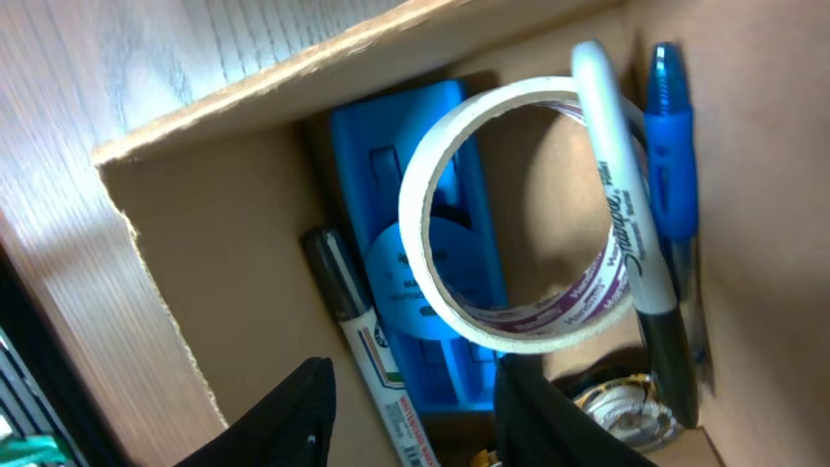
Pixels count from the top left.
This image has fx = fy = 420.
Input: In gripper coordinates, how is the blue pen at pixel <672, 173> offset from the fingertips?
A: 7.4 centimeters to the right, 3.7 centimeters down, 4.3 centimeters forward B: 7.4 centimeters to the left, 3.7 centimeters down, 4.3 centimeters forward C: 7.4 centimeters to the right, 3.7 centimeters up, 4.3 centimeters forward D: 7.4 centimeters to the left, 3.7 centimeters up, 4.3 centimeters forward
Output: C: 7.4 centimeters to the right, 3.7 centimeters up, 4.3 centimeters forward
Input: you're the gripper. is the marker at pixel <650, 279> less than 4 centimeters from your fingertips?
A: Yes B: No
Output: B: No
Input: What's the lateral misalignment of the tape roll at pixel <537, 328> relative to the jaws?
A: 4.4 centimeters to the right B: 4.4 centimeters to the left
Output: A: 4.4 centimeters to the right
Input: Determine if the end effector, advanced 3.3 centimeters along its pointing direction, would still be short of the tape roll at pixel <537, 328>.
A: Yes B: No
Output: A: Yes
